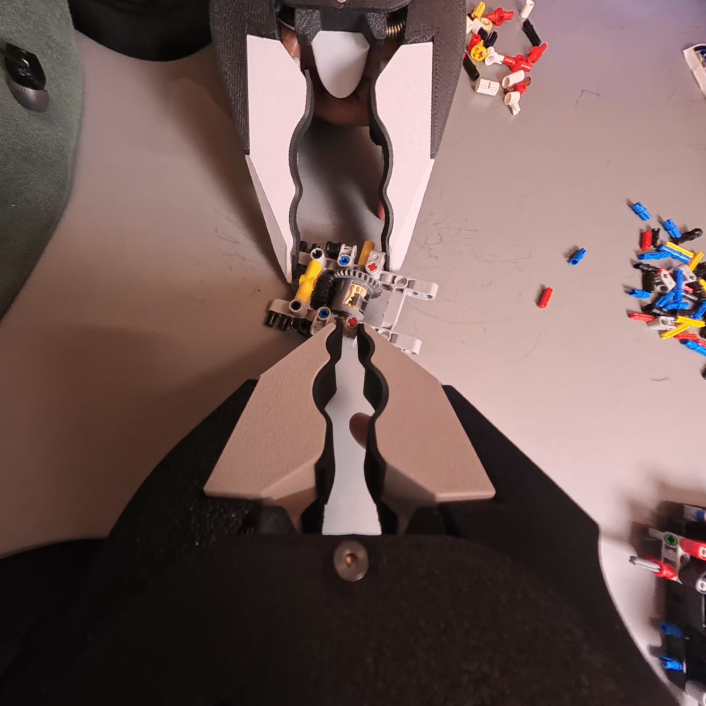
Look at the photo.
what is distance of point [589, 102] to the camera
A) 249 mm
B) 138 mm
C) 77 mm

A

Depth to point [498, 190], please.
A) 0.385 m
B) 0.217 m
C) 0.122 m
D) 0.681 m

B

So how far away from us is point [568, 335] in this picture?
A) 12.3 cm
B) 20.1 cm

B

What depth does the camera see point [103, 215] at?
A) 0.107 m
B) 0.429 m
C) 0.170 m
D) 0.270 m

C

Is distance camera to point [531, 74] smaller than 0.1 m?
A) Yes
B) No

B

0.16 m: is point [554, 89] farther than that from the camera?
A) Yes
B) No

A

